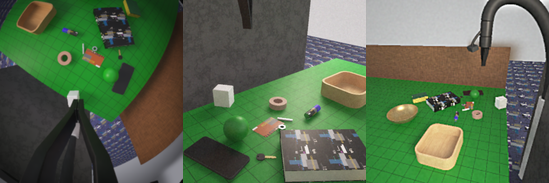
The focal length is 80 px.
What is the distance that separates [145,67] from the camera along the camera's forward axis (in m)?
0.35

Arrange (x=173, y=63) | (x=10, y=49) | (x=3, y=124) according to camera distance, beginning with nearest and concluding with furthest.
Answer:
(x=3, y=124)
(x=10, y=49)
(x=173, y=63)

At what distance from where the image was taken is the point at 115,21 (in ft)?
0.78

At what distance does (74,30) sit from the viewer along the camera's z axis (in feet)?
0.90

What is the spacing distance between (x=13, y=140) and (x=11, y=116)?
0.15 metres

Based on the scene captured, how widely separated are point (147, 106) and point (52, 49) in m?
0.68

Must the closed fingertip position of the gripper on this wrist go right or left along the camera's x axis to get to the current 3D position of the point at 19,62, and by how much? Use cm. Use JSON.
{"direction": "left", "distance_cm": 38.8}

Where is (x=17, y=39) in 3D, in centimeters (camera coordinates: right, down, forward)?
(-41.8, -30.2, 24.5)

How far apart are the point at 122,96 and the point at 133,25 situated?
14.96 inches

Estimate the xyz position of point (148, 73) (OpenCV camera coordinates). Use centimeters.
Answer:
(31.7, -10.1, 36.2)

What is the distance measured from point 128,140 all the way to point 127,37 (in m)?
2.55

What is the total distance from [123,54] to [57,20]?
348 mm

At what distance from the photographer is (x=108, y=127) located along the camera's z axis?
1.61m

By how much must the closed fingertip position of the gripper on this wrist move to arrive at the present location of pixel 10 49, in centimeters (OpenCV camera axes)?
(-47.7, -28.1, 15.4)

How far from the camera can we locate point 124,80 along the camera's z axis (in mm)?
365

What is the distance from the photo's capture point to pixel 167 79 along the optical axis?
39.3 cm

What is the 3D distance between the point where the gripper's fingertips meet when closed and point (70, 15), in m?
0.40

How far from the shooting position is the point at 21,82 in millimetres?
528

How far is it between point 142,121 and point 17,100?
87.4 cm

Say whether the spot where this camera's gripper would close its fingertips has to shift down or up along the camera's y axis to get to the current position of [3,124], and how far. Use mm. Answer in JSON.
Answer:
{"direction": "down", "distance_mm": 154}

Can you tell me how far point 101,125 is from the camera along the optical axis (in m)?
1.57

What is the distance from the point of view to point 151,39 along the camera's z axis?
0.29 meters

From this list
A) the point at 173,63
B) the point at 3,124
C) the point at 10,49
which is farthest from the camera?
the point at 173,63

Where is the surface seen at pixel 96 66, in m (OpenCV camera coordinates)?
(0.023, -0.109, 0.345)

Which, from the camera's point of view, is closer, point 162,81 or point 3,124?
point 3,124

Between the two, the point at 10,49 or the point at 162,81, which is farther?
the point at 162,81
